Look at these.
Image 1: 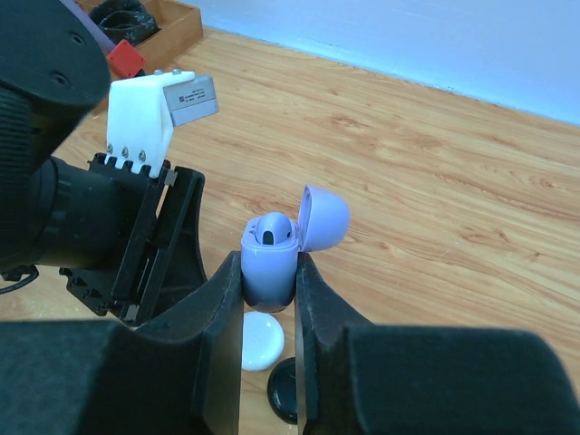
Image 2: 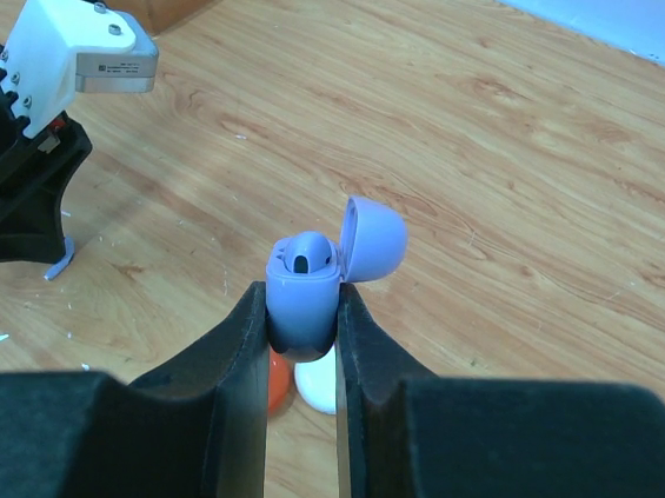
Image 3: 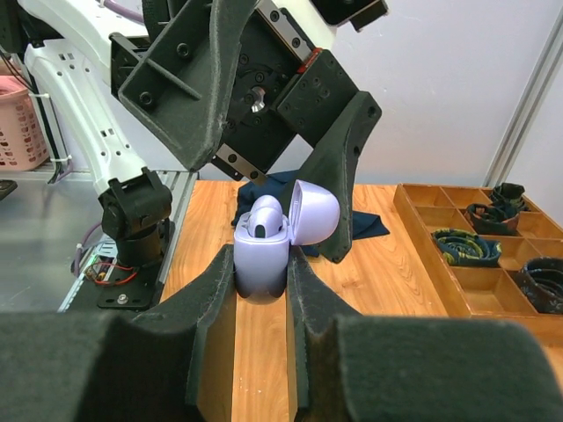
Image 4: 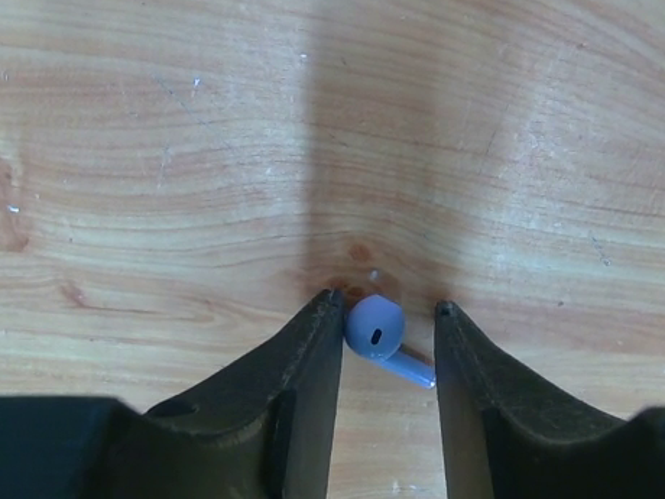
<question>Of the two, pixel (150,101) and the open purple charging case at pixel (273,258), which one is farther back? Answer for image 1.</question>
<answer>pixel (150,101)</answer>
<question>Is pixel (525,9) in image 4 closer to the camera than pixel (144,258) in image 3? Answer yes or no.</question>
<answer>yes</answer>
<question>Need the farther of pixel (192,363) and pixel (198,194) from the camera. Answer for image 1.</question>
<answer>pixel (198,194)</answer>
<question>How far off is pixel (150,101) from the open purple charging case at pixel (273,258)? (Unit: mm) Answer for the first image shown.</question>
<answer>132 mm</answer>
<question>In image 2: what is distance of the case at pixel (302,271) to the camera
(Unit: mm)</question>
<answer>120 mm</answer>
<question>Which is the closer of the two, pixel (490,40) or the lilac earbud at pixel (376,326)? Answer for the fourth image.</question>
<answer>pixel (490,40)</answer>
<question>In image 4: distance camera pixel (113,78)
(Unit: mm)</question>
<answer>133 mm</answer>
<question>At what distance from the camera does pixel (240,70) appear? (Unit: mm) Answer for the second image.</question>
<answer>441 mm</answer>
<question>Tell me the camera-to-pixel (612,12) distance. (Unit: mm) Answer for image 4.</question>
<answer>115 mm</answer>
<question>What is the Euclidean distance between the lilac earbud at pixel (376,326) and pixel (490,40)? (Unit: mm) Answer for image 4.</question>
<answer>74 mm</answer>
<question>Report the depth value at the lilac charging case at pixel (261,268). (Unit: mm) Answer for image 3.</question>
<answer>118 mm</answer>
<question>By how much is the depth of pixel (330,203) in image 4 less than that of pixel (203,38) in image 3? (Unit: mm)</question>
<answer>24 mm</answer>
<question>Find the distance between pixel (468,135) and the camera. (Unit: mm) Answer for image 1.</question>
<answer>503 mm</answer>
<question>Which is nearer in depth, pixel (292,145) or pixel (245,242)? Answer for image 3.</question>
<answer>pixel (245,242)</answer>
